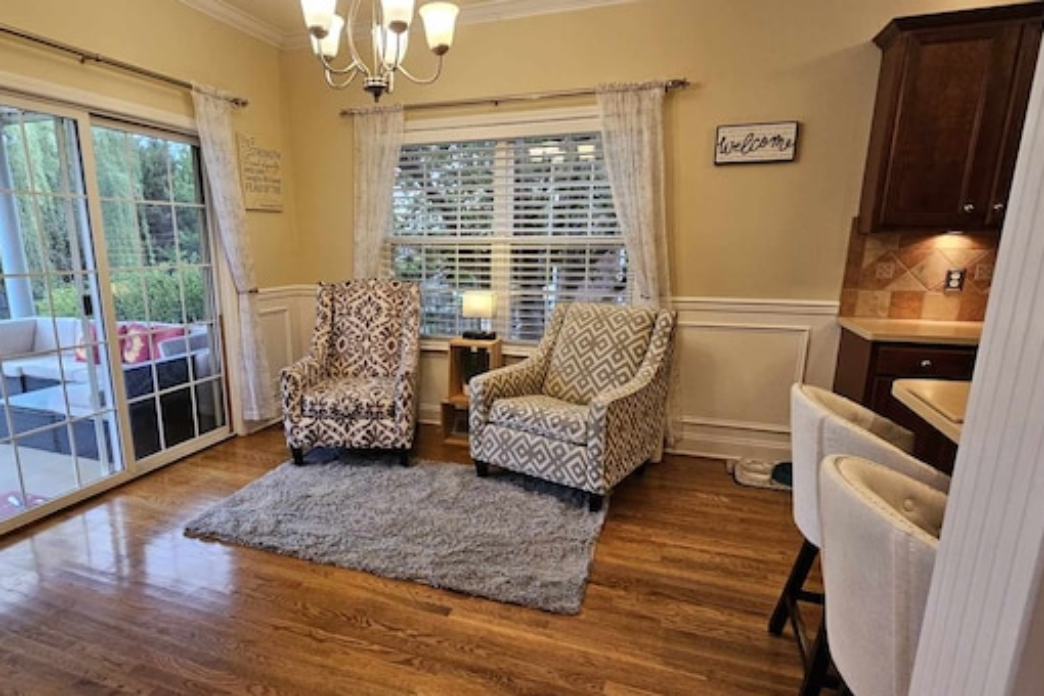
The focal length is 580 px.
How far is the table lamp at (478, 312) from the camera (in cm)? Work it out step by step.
Opposite edges: (478, 290), (478, 339)
Actual size ≈ 30.9 cm
Size in pixels = 339 − 290 = 49 px
Distance = focal length × actual size ÷ size in pixels = 580 × 30.9 ÷ 49 = 365.8 cm
